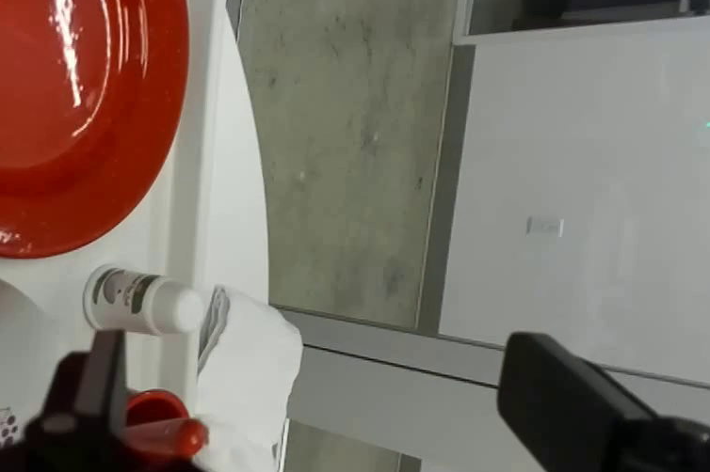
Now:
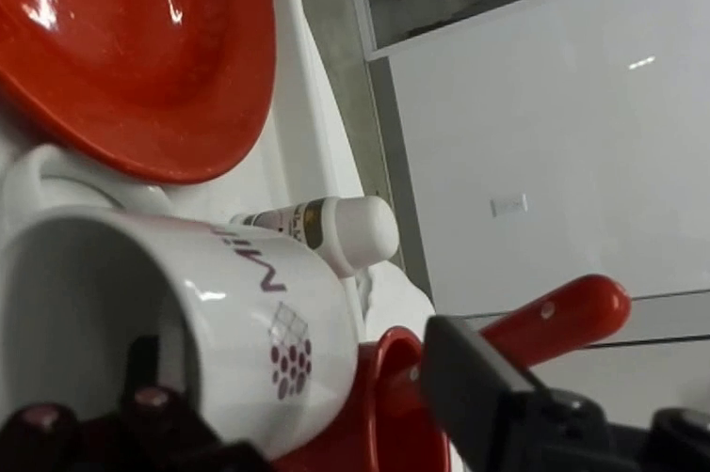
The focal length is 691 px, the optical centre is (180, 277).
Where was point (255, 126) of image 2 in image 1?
[126, 207]
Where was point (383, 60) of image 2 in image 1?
[470, 48]
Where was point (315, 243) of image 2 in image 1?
[136, 309]
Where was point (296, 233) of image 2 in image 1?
[127, 298]
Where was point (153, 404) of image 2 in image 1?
on the gripper
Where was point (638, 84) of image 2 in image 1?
out of view
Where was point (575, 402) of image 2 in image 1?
on the gripper
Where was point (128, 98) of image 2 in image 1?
[10, 188]
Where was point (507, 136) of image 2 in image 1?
[565, 160]
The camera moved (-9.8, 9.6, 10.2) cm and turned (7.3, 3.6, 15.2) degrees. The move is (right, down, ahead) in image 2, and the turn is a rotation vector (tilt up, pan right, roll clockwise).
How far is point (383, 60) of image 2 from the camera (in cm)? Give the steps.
Same point in image 1: (470, 48)
Lens distortion: small
Without the rotation = (470, 48) rotated by (-7.3, -3.6, -15.2) degrees = (356, 87)
Parallax in x = 356 − 383 = -27 px
Pixels from centre = 356 − 180 = 176 px
Depth = (focal length × move right − pixels from centre × move ahead) ÷ parallax = (691 × (-9.8) − 176 × 10.2) ÷ (-27) = (-6771.8 − 1795.2) ÷ (-27) = -8567 ÷ (-27) = 317.3 cm
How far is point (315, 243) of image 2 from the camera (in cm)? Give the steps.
Same point in image 1: (136, 309)
Lens distortion: small
Without the rotation = (136, 309) rotated by (-7.3, -3.6, -15.2) degrees = (114, 414)
Parallax in x = 114 − 315 = -201 px
Pixels from centre = 114 − 180 = -66 px
Depth = (focal length × move right − pixels from centre × move ahead) ÷ parallax = (691 × (-9.8) − (-66) × 10.2) ÷ (-201) = (-6771.8 − (-673.2)) ÷ (-201) = -6098.6 ÷ (-201) = 30.3 cm
